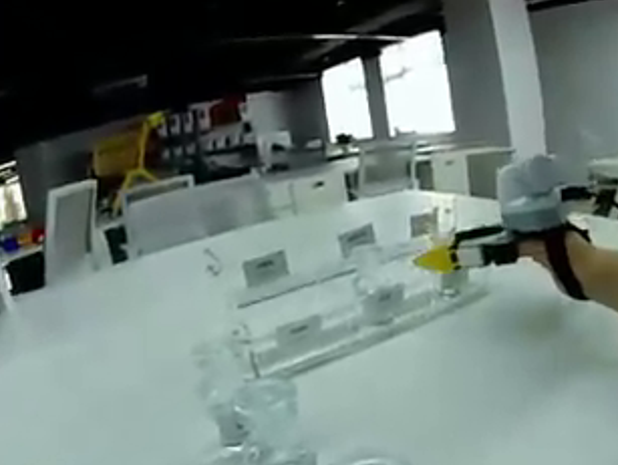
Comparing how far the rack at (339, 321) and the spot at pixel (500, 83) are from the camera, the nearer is the rack at (339, 321).
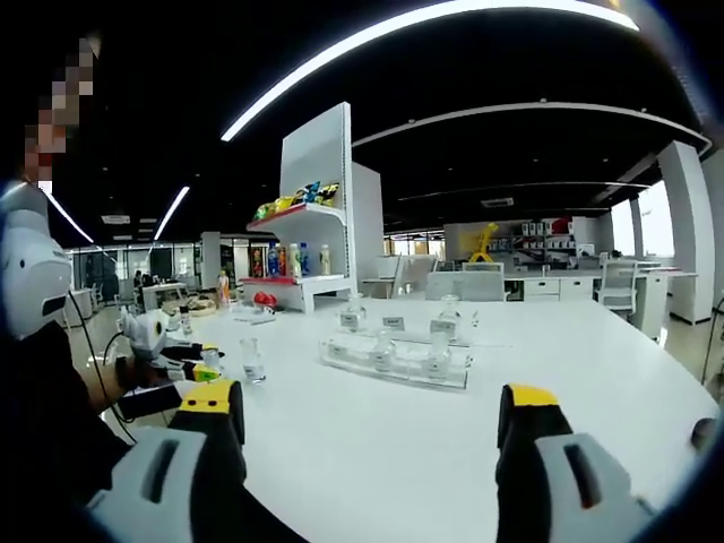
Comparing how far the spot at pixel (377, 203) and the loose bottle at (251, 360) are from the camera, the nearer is the loose bottle at (251, 360).
